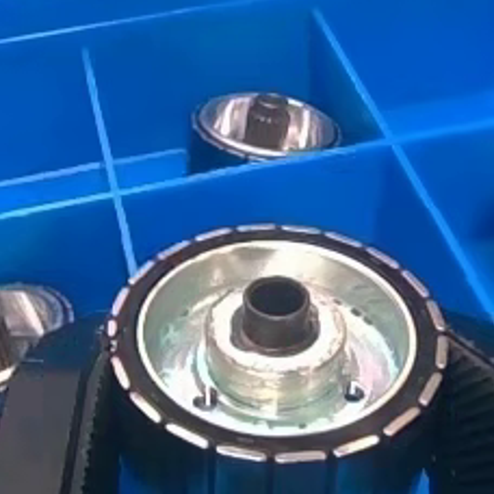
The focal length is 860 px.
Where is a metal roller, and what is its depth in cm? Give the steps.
Position in the image: (274, 341)
Endpoints: (124, 399), (436, 399)
Size in pixels = 436 - 124 = 312 px
Real size ≈ 3.0 cm
Depth = focal length * real size / size in pixels = 860 * 3.0 / 312 = 8.3 cm
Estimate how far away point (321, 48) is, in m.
0.20
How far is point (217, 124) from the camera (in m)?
0.19
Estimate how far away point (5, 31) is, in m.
0.19
